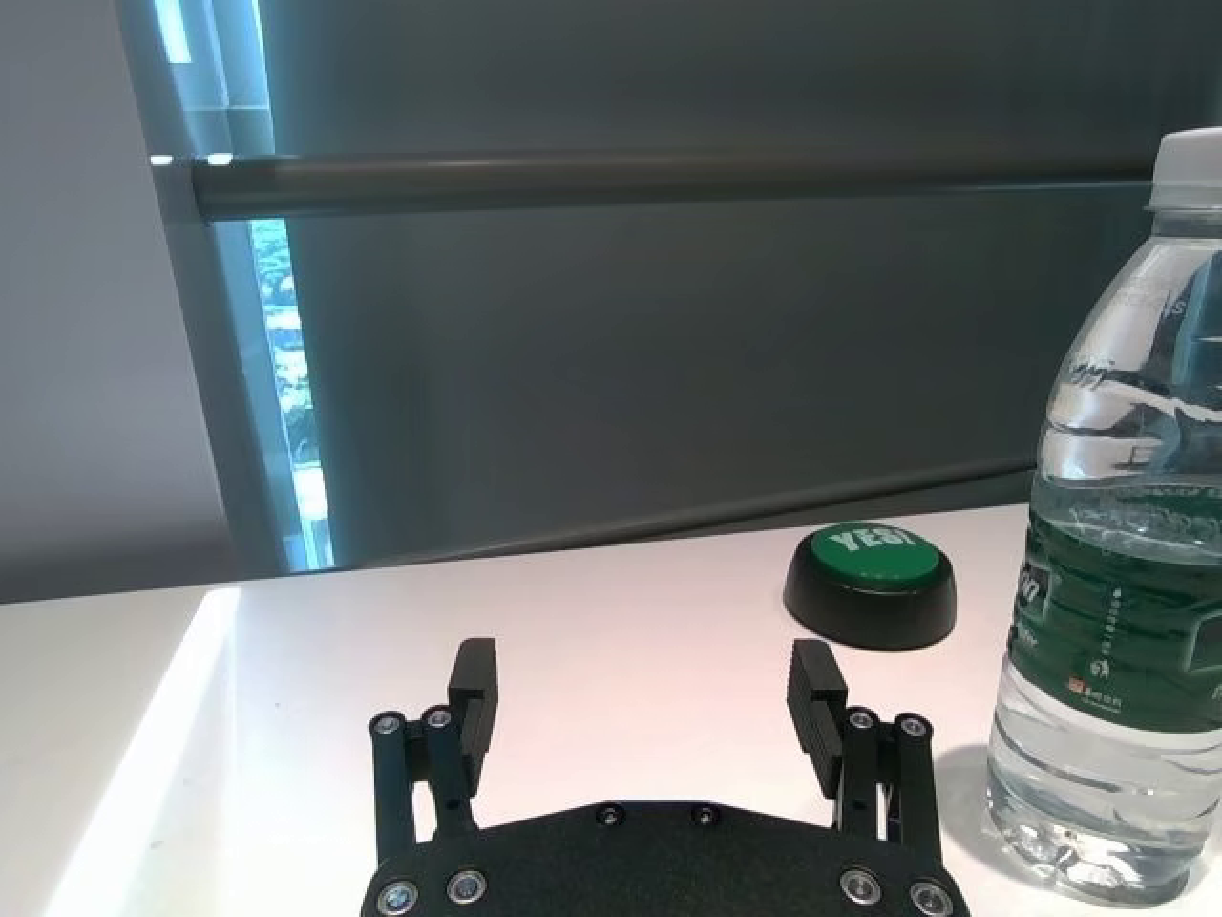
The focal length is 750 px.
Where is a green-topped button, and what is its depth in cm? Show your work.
Location: (867, 583)
Edges: (785, 585), (953, 585)
Size in pixels = 953 - 785 = 168 px
Actual size ≈ 8.2 cm
Distance = focal length * actual size / size in pixels = 750 * 8.2 / 168 = 36.6 cm
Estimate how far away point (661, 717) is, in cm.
32.6
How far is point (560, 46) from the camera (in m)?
0.810
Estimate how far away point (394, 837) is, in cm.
12.1
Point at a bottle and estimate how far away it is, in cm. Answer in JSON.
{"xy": [1104, 746], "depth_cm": 21.7}
